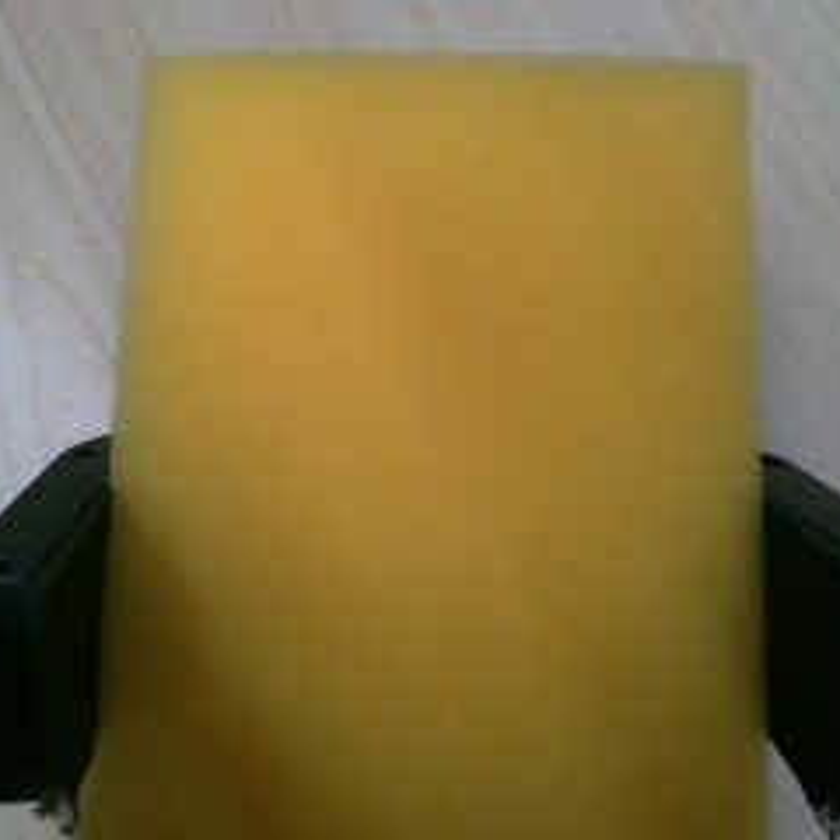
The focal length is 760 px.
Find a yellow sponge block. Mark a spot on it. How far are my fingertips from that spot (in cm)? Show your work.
Where the fingertips would meet: pixel (397, 478), depth: about 11.2 cm
Yellow sponge block: pixel (435, 631), depth: about 7.6 cm
Ahead = object depth - fingertip depth = 7.6 - 11.2 = -3.6 cm
Right of the fingertips: about 0.1 cm
Down from the fingertips: about 1.3 cm
Distance = sqrt(ahead^2 + right^2 + down^2) = sqrt((-3.6)^2 + 0.1^2 + 1.3^2) = 3.8 cm
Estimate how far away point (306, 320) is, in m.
0.079
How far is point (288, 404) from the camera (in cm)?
7.8
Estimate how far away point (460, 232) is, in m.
0.079
